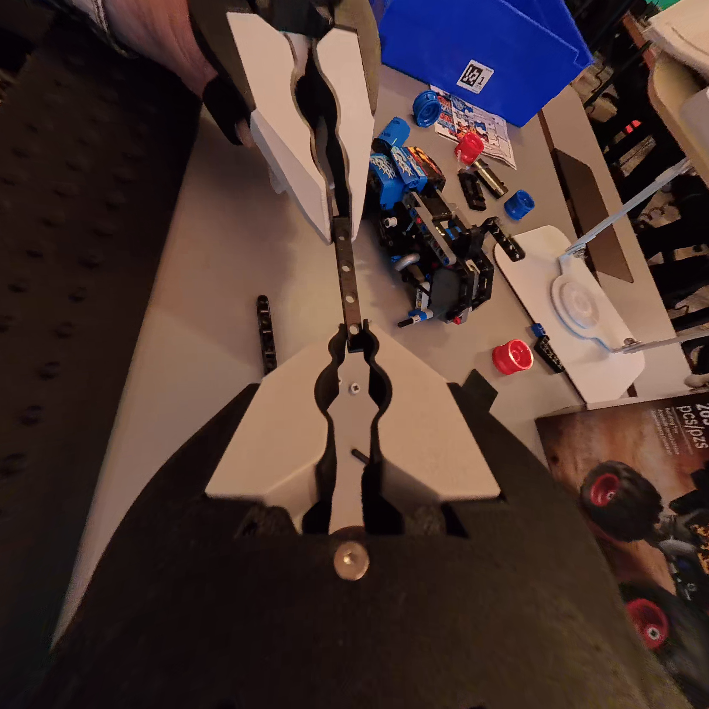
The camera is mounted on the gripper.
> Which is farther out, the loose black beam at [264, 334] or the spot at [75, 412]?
The loose black beam at [264, 334] sits farther back.
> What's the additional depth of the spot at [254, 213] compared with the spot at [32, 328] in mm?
Something like 96 millimeters.
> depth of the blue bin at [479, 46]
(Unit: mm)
About 378 millimeters from the camera.
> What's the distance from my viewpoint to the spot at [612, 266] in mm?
454 millimeters from the camera.
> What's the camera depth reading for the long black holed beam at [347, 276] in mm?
Its depth is about 151 millimeters.
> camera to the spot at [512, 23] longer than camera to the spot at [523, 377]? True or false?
True
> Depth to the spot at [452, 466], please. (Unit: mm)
Its depth is about 69 millimeters.
